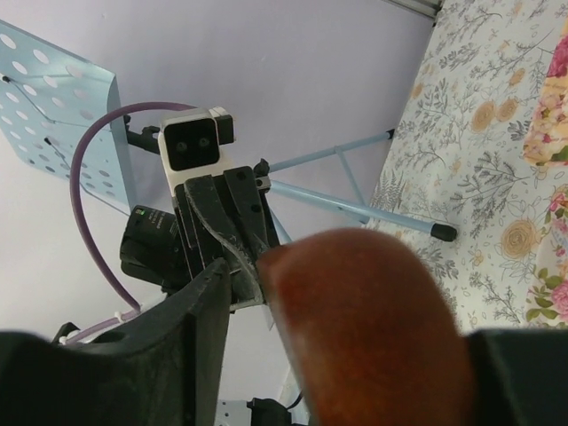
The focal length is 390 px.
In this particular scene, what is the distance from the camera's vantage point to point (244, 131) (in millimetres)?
782

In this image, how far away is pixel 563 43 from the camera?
0.37 meters

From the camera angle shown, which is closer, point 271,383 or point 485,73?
point 485,73

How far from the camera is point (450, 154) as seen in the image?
530mm

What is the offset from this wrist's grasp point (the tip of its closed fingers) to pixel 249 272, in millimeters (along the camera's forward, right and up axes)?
(75, -14, -15)

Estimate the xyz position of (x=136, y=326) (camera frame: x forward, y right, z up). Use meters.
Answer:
(0.082, -0.032, -0.025)

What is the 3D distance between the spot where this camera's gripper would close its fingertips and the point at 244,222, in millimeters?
112

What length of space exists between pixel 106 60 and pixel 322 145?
1.498ft

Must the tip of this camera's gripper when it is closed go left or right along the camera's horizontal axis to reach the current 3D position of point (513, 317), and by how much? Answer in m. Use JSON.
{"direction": "right", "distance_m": 0.215}

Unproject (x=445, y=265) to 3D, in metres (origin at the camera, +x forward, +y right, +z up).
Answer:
(0.471, 0.195, -0.064)

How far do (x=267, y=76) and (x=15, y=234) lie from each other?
614mm

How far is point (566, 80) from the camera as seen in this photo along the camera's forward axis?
37.0 centimetres

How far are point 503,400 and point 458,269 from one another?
1.490ft

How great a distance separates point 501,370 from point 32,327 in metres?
1.00

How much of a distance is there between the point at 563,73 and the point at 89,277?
856mm

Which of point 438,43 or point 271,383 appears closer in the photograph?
point 438,43

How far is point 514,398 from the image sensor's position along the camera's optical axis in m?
0.03

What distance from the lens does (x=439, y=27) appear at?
67.4 cm

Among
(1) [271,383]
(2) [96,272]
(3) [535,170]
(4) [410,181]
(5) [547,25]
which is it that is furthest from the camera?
(1) [271,383]

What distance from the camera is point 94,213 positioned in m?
0.78

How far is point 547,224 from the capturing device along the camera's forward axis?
330mm

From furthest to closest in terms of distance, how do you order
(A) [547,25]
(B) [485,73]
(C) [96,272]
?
(C) [96,272]
(B) [485,73]
(A) [547,25]

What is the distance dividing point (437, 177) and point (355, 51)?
36.3 centimetres

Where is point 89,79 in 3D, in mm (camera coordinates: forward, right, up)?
(459, -238, 163)

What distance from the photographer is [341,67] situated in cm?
77.6

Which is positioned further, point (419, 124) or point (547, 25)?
point (419, 124)

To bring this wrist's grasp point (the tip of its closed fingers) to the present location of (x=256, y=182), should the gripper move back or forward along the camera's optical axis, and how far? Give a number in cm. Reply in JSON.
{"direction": "forward", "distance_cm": 14.0}
